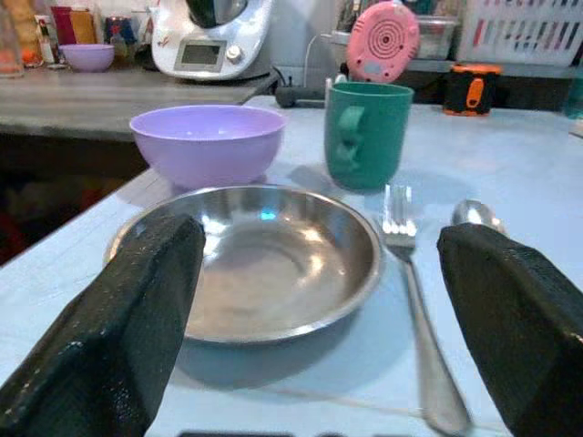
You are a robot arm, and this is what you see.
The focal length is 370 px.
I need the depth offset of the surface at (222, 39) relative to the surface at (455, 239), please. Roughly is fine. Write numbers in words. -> seventy-eight centimetres
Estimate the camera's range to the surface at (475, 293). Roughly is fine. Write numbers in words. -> eight centimetres
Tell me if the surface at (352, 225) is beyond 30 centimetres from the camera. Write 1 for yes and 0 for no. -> 0
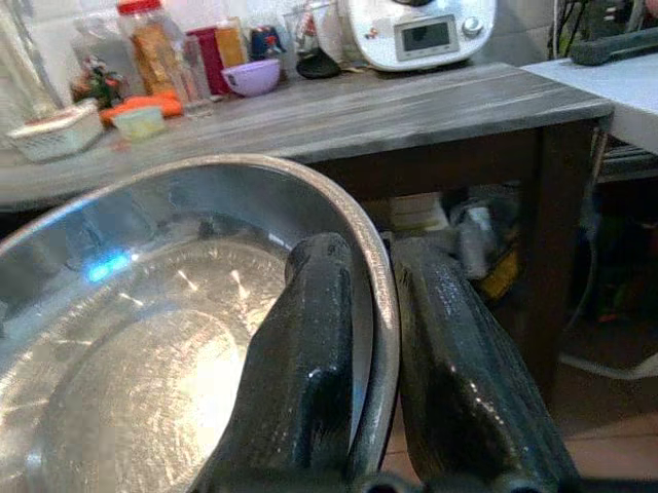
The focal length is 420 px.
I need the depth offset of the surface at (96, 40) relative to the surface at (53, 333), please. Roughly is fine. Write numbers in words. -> eighty-seven centimetres
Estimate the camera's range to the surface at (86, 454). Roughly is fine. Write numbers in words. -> fourteen centimetres
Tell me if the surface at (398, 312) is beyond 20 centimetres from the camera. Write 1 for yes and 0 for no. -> 0
